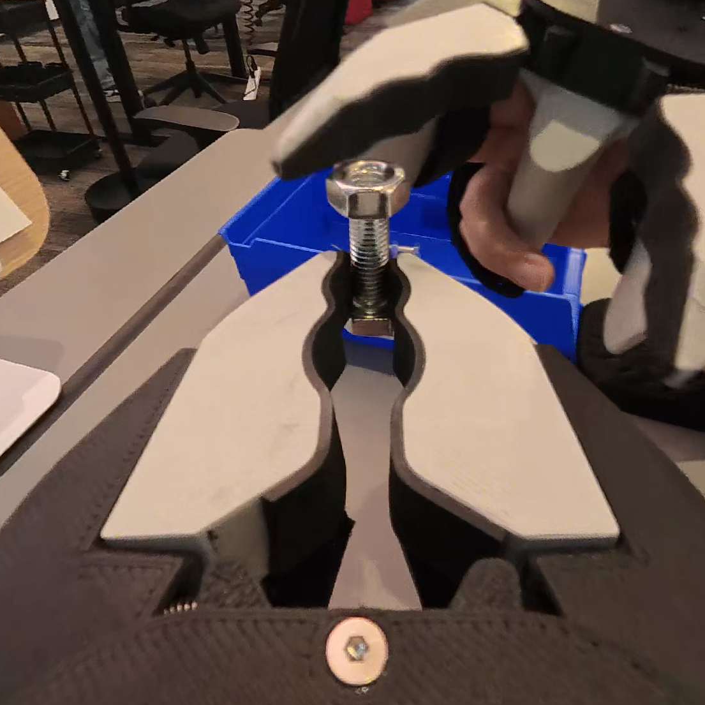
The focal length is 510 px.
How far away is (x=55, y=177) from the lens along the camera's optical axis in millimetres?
2356

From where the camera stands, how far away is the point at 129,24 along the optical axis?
2.481m

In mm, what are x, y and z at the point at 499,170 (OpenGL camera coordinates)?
(57, 71, -186)

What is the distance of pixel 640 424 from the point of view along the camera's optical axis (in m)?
0.389

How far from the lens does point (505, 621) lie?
0.182 feet

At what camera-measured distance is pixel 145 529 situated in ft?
0.227

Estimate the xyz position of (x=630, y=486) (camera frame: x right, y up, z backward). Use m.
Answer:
(0.038, -0.017, -0.071)

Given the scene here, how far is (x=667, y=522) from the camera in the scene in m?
0.067

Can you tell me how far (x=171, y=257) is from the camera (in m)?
0.582

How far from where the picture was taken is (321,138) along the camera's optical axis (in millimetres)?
111

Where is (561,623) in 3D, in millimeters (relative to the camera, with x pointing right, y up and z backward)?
(22, -27, -56)

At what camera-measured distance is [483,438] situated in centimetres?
7.8
